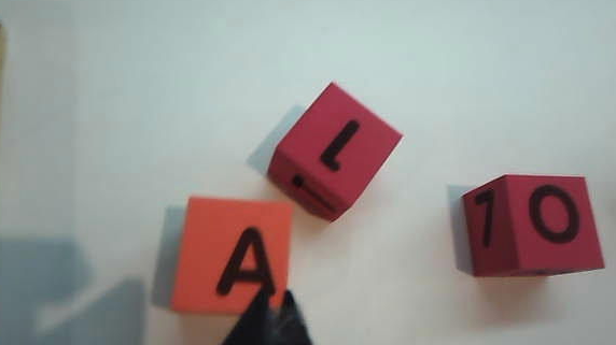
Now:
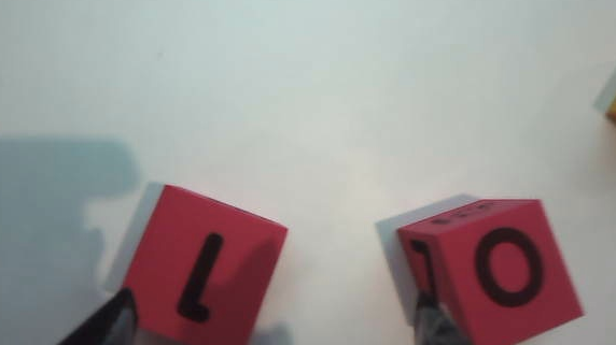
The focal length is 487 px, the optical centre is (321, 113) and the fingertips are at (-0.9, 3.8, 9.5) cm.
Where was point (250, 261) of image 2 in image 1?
[374, 145]
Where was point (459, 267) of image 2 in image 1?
[517, 201]
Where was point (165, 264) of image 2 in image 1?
[318, 128]
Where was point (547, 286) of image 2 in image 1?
[580, 236]
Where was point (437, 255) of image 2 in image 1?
[501, 191]
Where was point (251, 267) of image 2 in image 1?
[374, 149]
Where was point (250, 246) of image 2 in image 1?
[375, 137]
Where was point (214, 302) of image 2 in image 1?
[345, 162]
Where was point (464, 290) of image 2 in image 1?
[518, 219]
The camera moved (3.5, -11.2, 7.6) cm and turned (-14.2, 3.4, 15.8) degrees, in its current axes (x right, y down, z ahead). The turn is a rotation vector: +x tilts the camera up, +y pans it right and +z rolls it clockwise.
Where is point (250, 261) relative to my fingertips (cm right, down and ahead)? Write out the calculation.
Same point in image 1: (374, 145)
Lens distortion: small
With the camera's turn undone = (374, 145) rotated by (14.2, -3.4, -15.8) degrees = (336, 13)
Shift in y = 13 - 261 = -248 px
Pixels from centre = 13 - 113 = -100 px
Depth = (focal length × move down - pixels from centre × move ahead) / shift = (487 × (-11.2) - (-100) × 7.6) / (-248) = (-5454.4 - (-760)) / (-248) = -4694.4 / (-248) = 18.9 cm
Right of the camera = (x - centre x) × depth / focal length = (250 - 321) × 18.9 / 487 = -2.8 cm
Down from the camera = (y - centre y) × depth / focal length = (261 - 113) × 18.9 / 487 = 5.7 cm
From the fingertips = (right, down, depth) - fingertips = (-2.8, 5.7, 18.9) - (-0.9, 3.8, 9.5) = (-1.9, 1.9, 9.4) cm
Between the fingers? no
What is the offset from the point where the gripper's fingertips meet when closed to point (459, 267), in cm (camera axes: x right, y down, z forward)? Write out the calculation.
Same point in image 1: (517, 201)
Lens distortion: small
With the camera's turn undone = (517, 201) rotated by (14.2, -3.4, -15.8) degrees = (484, 29)
Shift in y = 29 - 267 = -238 px
Pixels from centre = 29 - 113 = -84 px
Depth = (focal length × move down - pixels from centre × move ahead) / shift = (487 × (-11.2) - (-84) × 7.6) / (-238) = (-5454.4 - (-638.4)) / (-238) = -4816 / (-238) = 20.2 cm
Right of the camera = (x - centre x) × depth / focal length = (459 - 321) × 20.2 / 487 = 5.7 cm
Down from the camera = (y - centre y) × depth / focal length = (267 - 113) × 20.2 / 487 = 6.4 cm
From the fingertips = (right, down, depth) - fingertips = (5.7, 6.4, 20.2) - (-0.9, 3.8, 9.5) = (6.6, 2.6, 10.7) cm
Between the fingers? no
